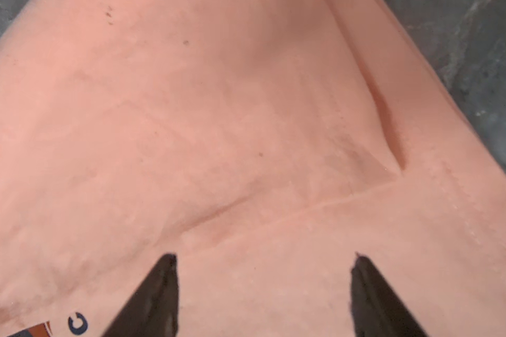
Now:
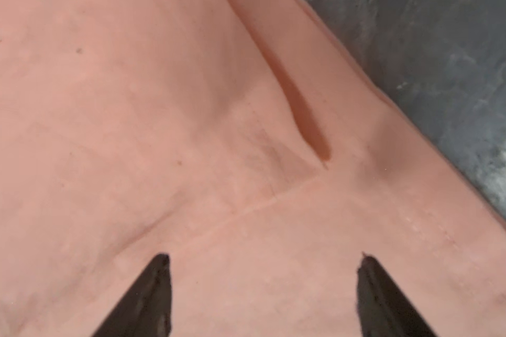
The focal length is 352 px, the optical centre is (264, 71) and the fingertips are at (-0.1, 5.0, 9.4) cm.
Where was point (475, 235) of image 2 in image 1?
out of view
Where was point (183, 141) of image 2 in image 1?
[268, 135]
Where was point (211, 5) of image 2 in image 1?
[319, 20]
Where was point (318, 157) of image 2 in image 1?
[398, 165]
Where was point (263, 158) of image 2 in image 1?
[344, 160]
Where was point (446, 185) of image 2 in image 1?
out of view
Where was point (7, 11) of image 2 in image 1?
[126, 0]
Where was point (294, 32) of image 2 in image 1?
[390, 54]
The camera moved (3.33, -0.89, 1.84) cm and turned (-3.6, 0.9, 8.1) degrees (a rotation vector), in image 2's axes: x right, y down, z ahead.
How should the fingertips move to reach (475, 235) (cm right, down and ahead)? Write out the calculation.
Same point in image 1: out of view, so can't triangulate
Estimated depth ≈ 10.5 cm
Right of the camera ≈ 6.3 cm
Down from the camera ≈ 4.6 cm
Offset = (right, down, depth) - fingertips = (6.3, 4.6, 10.5) - (-0.1, 5.0, 9.4) = (6.4, -0.4, 1.1) cm
Between the fingers? no
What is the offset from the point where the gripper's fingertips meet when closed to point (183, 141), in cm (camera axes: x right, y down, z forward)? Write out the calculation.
Same point in image 1: (268, 135)
Lens distortion: small
With the camera's turn undone = (268, 135) rotated by (3.6, -0.9, -8.1) degrees = (270, 112)
Shift in x = 270 - 183 = 87 px
Pixels from centre = 270 - 264 = 6 px
Depth = (focal length * move right - pixels from centre * move ahead) / shift = (352 * 3.33 - 6 * 1.84) / 87 = (1172.16 - 11.04) / 87 = 1161.12 / 87 = 13.3 cm
Right of the camera ≈ -3.1 cm
Down from the camera ≈ 2.5 cm
Offset = (right, down, depth) - fingertips = (-3.1, 2.5, 13.3) - (-0.1, 5.0, 9.4) = (-3.0, -2.5, 3.9) cm
Between the fingers? no
